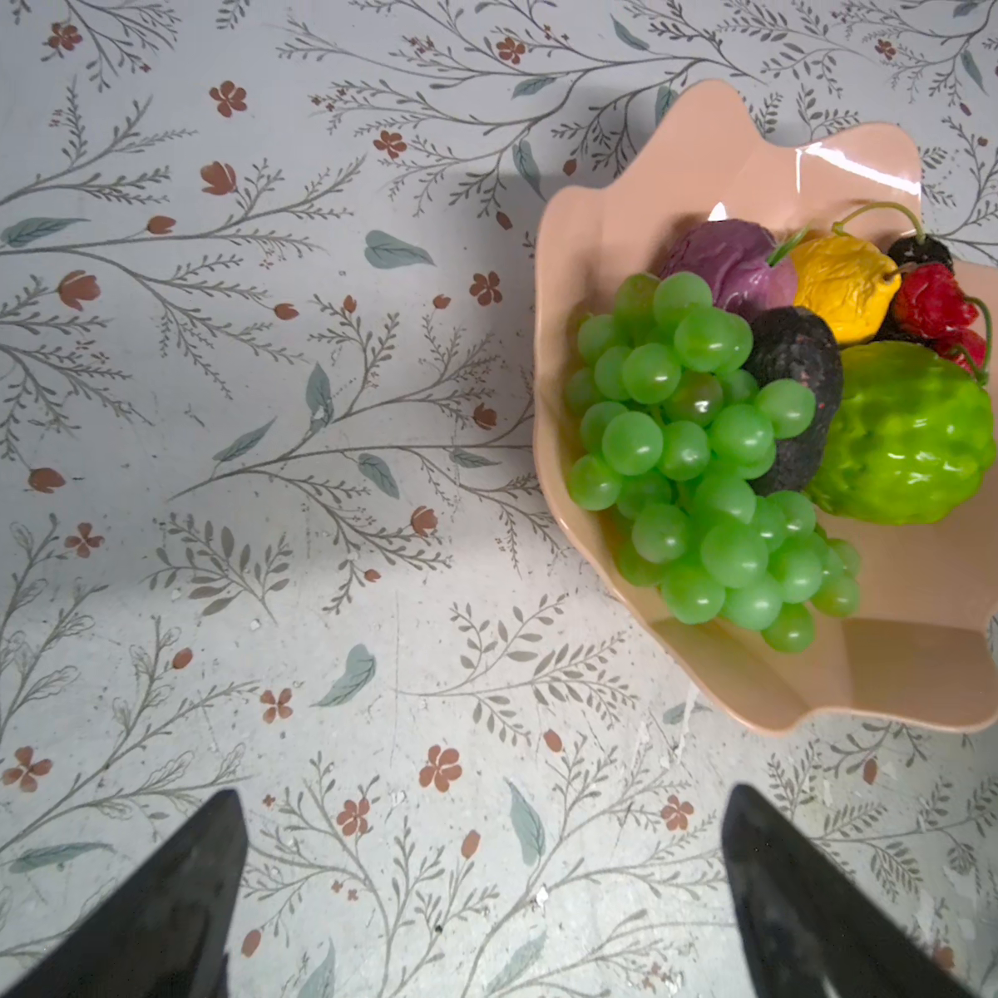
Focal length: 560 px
- How far off is the yellow fruit at (849, 279) from the hand's fingertips? No need to be exact. Write numbers in words.
- Twenty-five centimetres.
- Are the gripper fingertips closer than 32 centimetres to the avocado at (793, 341)?
- Yes.
- How far does the arm still need to advance before the fingertips are even with the fruit bowl at (899, 663)? No need to be exact. Write numbers in words.
- Eleven centimetres.
- how far sideways is the fruit bowl at (899, 663) from the tool tip
No need to be exact. Write numbers in words.
- Seventeen centimetres to the right.
